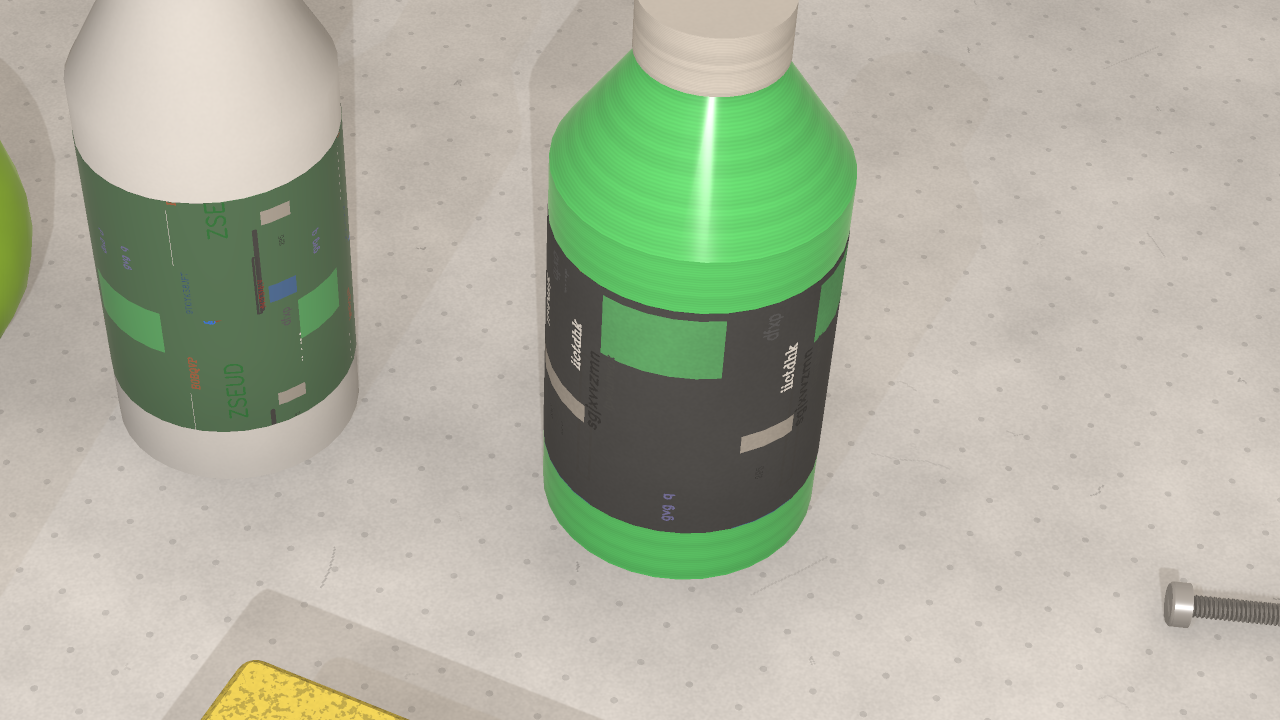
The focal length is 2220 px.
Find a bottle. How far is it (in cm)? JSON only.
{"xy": [693, 292], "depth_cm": 41.5}
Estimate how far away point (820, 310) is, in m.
0.43
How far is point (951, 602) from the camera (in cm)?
47.2
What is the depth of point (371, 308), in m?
0.53
